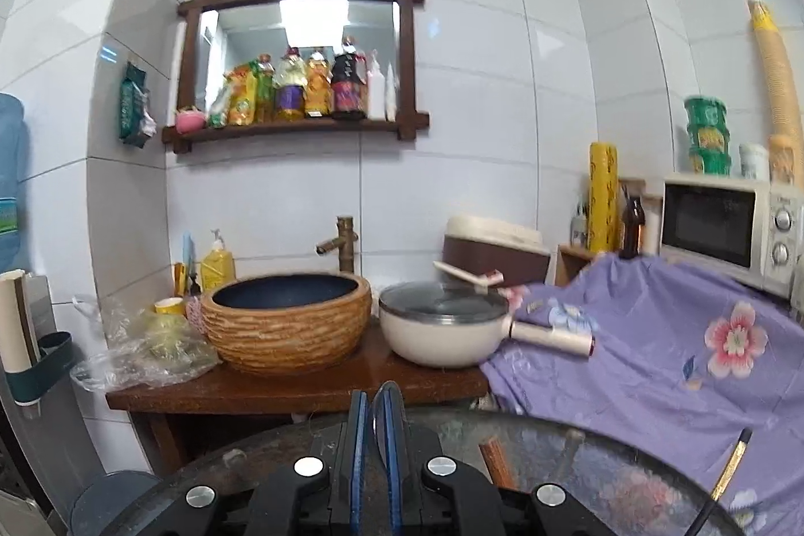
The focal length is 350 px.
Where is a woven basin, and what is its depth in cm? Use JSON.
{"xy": [274, 324], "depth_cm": 60.4}
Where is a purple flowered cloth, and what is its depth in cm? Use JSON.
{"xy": [665, 327], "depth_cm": 62.5}
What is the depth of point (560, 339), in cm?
62.4
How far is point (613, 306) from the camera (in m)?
0.78
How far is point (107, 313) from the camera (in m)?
0.59
